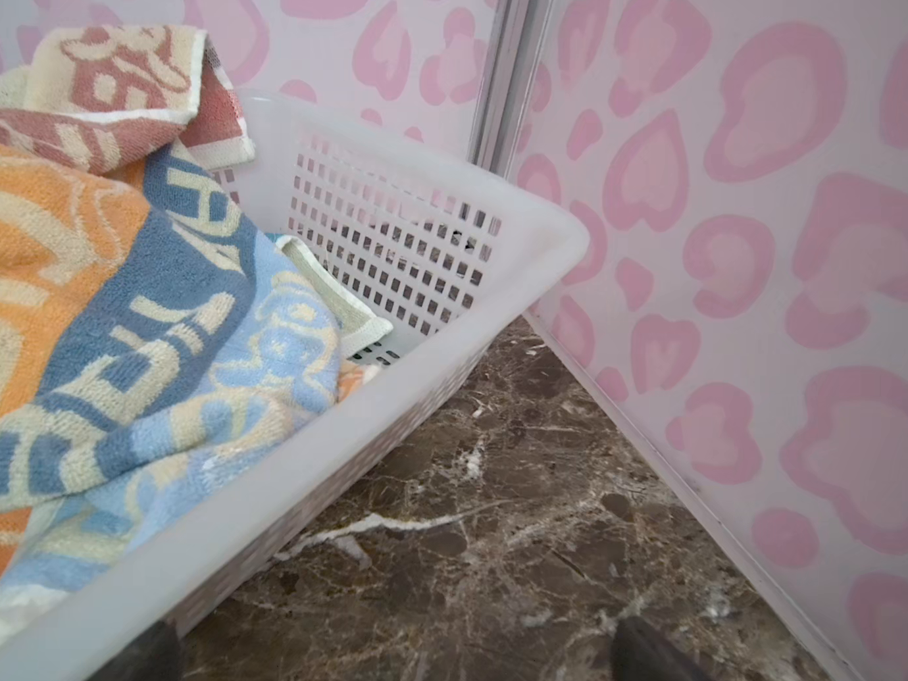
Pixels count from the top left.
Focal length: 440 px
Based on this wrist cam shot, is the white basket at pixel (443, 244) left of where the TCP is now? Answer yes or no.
No
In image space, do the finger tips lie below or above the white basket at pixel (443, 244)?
Below
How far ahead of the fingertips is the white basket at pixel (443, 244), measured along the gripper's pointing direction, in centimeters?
Roughly 21.1 cm
